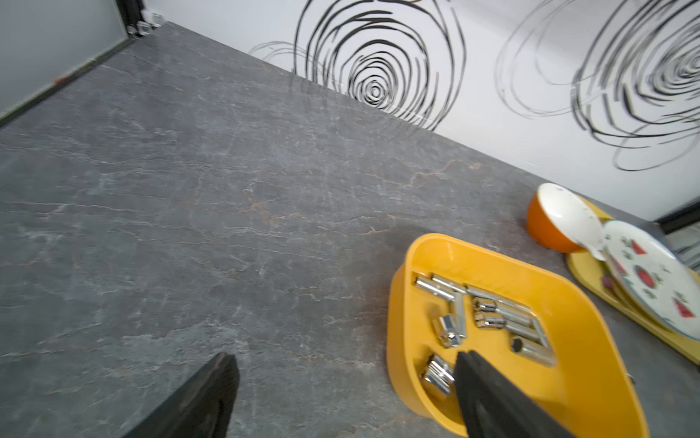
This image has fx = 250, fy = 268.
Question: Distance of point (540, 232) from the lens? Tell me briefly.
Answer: 401 mm from the camera.

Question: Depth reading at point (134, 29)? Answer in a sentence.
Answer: The depth is 434 mm.

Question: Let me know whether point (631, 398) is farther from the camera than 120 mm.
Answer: Yep

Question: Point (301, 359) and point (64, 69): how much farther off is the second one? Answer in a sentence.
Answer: The gap is 128 mm.

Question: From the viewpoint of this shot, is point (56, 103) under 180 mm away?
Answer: Nope

